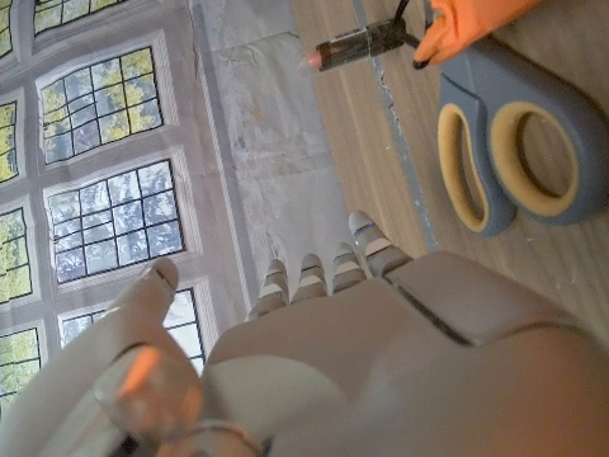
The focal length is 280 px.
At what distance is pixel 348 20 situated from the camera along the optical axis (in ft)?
1.025

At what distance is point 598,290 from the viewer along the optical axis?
13.5 cm

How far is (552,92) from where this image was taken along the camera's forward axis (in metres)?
0.125

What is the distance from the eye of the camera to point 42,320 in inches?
18.80

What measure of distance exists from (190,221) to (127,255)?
13.6 centimetres

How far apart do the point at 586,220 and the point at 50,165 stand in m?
0.748

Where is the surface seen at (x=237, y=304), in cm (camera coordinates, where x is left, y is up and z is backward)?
(11.9, -12.2, -48.0)

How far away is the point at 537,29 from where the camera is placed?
0.130 meters

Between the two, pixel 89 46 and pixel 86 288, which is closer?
pixel 86 288

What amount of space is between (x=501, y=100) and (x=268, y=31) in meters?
0.542

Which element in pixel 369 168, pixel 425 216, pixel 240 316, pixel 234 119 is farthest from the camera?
pixel 234 119

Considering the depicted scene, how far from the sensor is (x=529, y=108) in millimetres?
131

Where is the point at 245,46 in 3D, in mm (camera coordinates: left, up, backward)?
(119, 329, -553)

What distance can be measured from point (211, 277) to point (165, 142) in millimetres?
255

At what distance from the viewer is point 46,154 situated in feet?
1.690

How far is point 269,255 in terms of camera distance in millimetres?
498

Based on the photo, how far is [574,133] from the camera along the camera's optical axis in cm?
11.8

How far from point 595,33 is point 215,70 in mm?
555

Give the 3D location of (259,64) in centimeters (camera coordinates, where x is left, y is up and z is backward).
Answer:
(9.1, 29.4, -55.0)

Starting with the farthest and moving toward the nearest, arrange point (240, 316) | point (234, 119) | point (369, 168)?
1. point (234, 119)
2. point (240, 316)
3. point (369, 168)

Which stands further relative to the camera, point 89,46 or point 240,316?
point 89,46

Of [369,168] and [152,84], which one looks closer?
[369,168]

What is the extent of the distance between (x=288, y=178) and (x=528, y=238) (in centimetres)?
40.0
